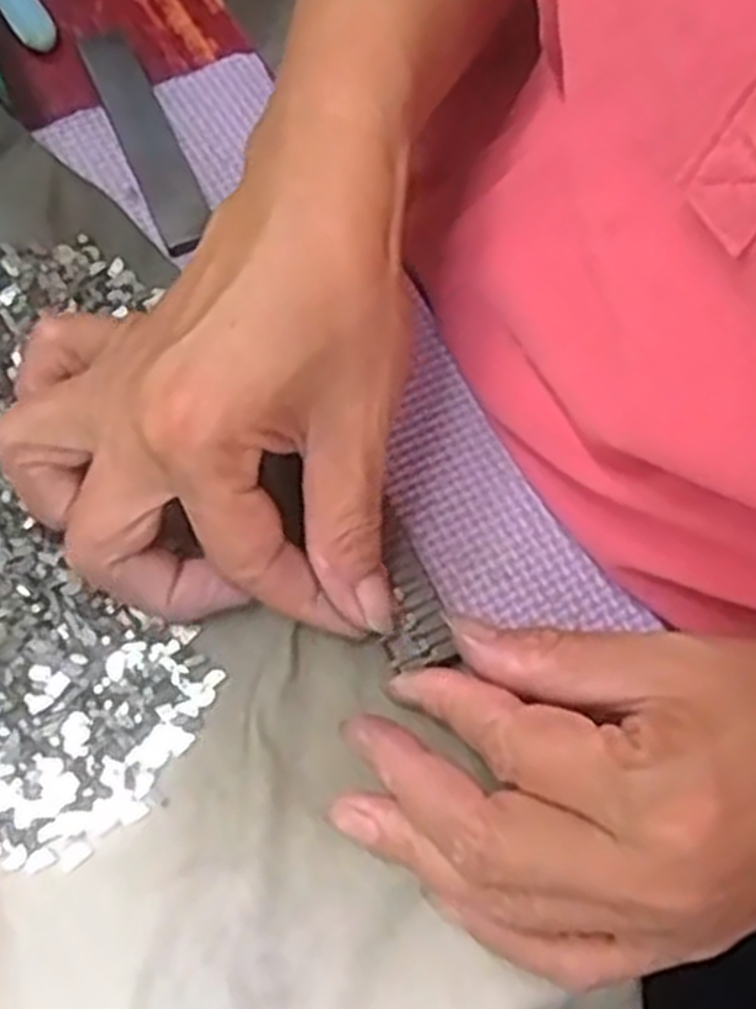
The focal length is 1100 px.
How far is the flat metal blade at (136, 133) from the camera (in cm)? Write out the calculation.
Opposite edges: (101, 34), (197, 247)
True size ≈ 8.0 cm
Size in pixels = √((197 - 101)² + (247 - 34)²) = 234 px
Distance = focal length · true size / size in pixels = 1100 · 8.0 / 234 = 37.6 cm
